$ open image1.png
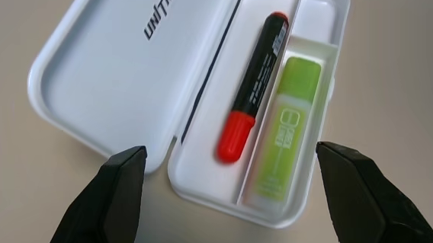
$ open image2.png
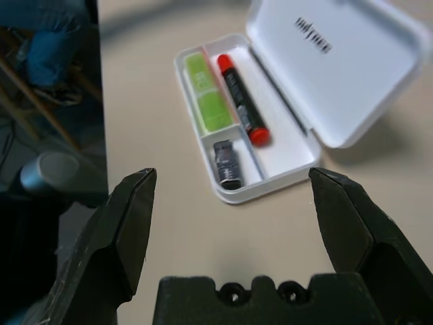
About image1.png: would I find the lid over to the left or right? left
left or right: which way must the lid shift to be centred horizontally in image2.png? left
